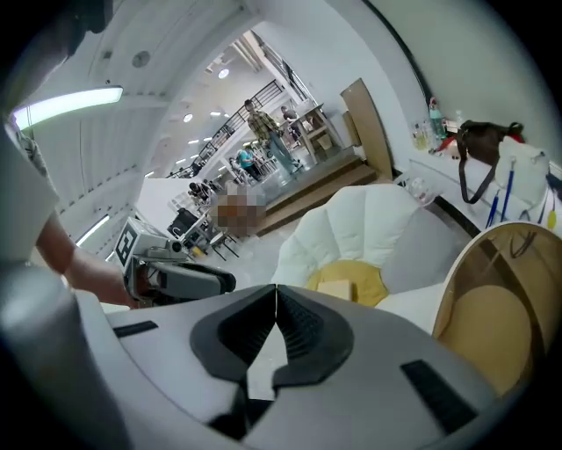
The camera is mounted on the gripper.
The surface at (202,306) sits 6.2 cm from the camera.
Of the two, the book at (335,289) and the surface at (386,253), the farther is the book at (335,289).
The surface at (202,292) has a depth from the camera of 12.8 cm.
